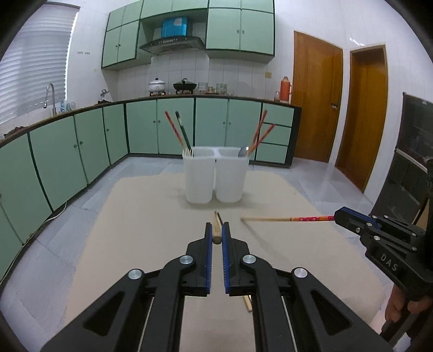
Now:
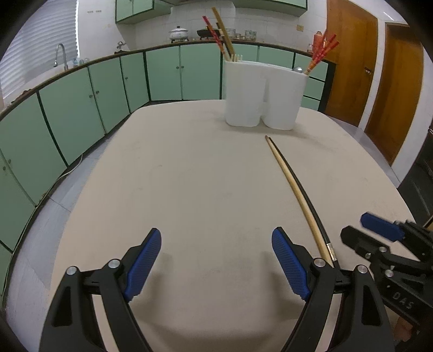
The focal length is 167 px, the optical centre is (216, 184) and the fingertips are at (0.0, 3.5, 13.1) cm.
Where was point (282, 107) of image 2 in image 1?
[229, 186]
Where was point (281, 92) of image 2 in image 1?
[226, 175]
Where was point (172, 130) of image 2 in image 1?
[144, 208]
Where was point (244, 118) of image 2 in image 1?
[199, 197]
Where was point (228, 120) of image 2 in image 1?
[187, 198]
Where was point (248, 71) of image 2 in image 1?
[200, 163]
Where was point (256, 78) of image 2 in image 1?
[207, 168]
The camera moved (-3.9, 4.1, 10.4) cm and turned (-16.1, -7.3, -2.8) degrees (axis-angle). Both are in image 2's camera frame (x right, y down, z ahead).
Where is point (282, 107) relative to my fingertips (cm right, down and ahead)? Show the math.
Same point in image 1: (229, 186)
Lens distortion: too large to triangulate
Depth ≈ 26.3 cm
Right of the camera ≈ 12.1 cm
Down from the camera ≈ -14.0 cm
Offset = (right, down, depth) - fingertips = (12.1, -14.0, 26.3) - (0.0, 3.5, 13.1) = (12.1, -17.5, 13.2) cm
Is that point where the fingertips would close? no
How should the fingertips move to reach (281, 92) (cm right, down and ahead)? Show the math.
Same point in image 1: (226, 175)
Lens distortion: too large to triangulate
Depth ≈ 24.2 cm
Right of the camera ≈ 11.4 cm
Down from the camera ≈ -16.0 cm
Offset = (right, down, depth) - fingertips = (11.4, -16.0, 24.2) - (0.0, 3.5, 13.1) = (11.4, -19.5, 11.1) cm
Is that point where the fingertips would close? no
